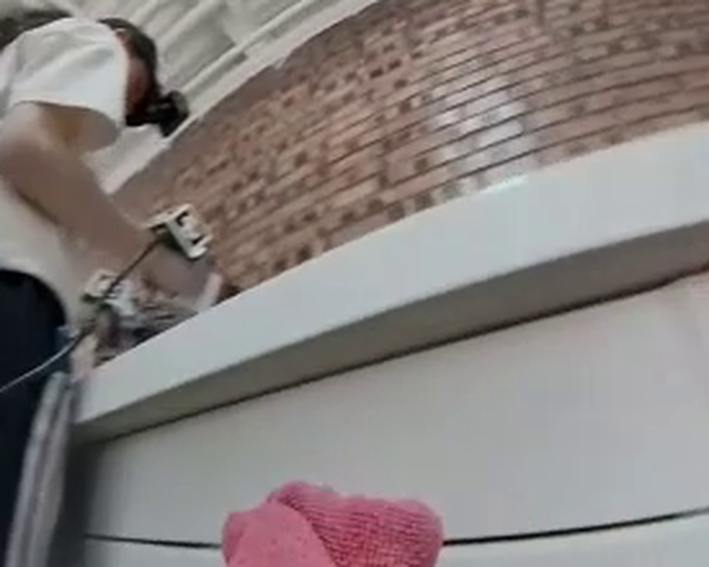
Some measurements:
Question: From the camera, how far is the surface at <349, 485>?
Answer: 17.4 cm.

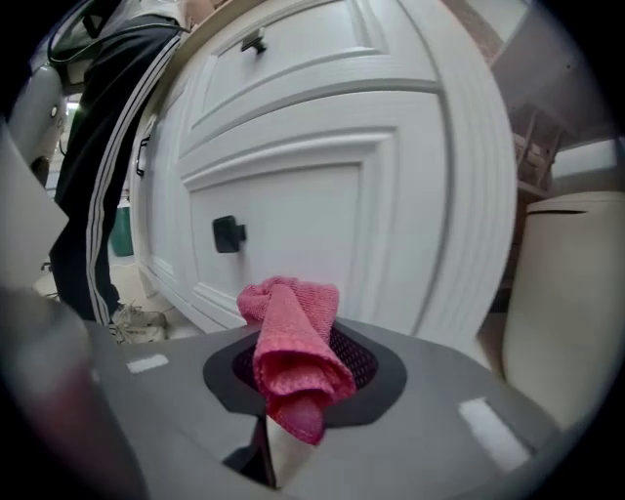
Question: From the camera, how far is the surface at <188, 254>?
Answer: 17.4 cm.

